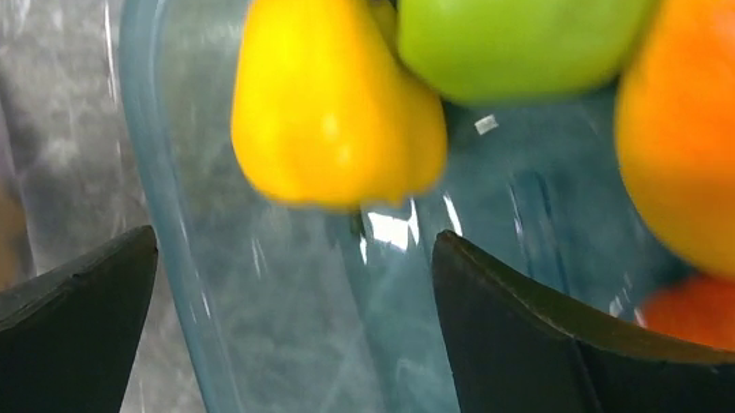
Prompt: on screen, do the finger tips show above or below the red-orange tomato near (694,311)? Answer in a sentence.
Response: In the frame, the finger tips are above the red-orange tomato near (694,311).

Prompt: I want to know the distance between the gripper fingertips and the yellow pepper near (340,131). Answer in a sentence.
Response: The yellow pepper is located 4.2 centimetres from the end effector's fingertips.

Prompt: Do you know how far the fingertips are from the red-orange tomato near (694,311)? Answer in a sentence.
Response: Measured at the fingertips, my distance to the red-orange tomato near (694,311) is 13.2 centimetres.

